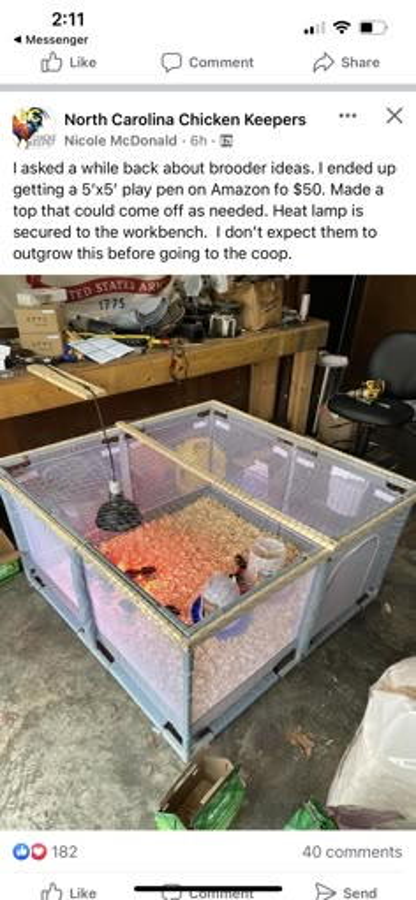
how far away is the workbench leg at (x=300, y=390) from pixel (x=191, y=578)
(Unit: metres) 2.15m.
From where this photo was taken, how far away is the cardboard box at (x=203, y=796) in metres? 2.13m.
The workbench leg at (x=300, y=390) is how far from the camera in metres? 4.48m.
Between pixel (x=53, y=721) and the cardboard box at (x=203, y=796), what's the distance in metres? 0.71m.
Pixel (x=53, y=721) is how far from the camera in metres? 2.41m.
Work out whether pixel (x=191, y=578) or pixel (x=247, y=668) is the more distant one. Pixel (x=191, y=578).
